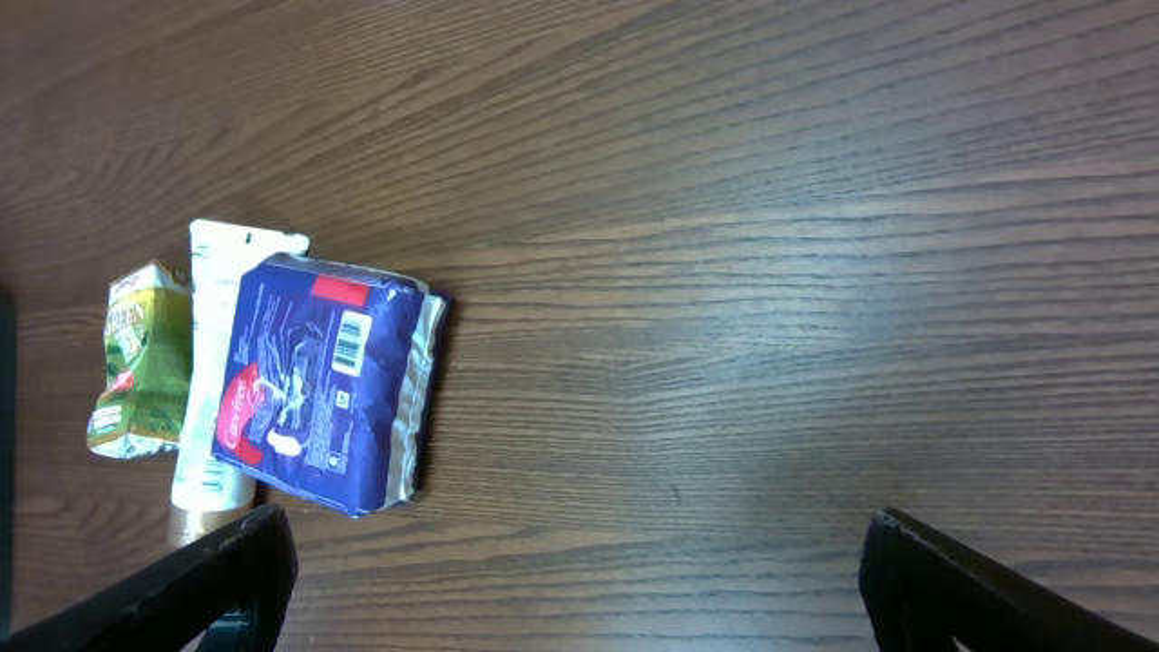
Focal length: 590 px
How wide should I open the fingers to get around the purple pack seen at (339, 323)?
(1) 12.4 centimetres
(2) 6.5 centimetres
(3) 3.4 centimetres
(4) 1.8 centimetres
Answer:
(1) 12.4 centimetres
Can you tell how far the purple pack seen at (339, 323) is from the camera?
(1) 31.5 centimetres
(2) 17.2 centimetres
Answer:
(1) 31.5 centimetres
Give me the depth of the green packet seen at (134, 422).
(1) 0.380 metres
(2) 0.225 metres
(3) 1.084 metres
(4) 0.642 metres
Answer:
(1) 0.380 metres
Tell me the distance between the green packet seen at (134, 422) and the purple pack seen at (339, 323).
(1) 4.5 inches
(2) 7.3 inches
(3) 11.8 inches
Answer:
(2) 7.3 inches
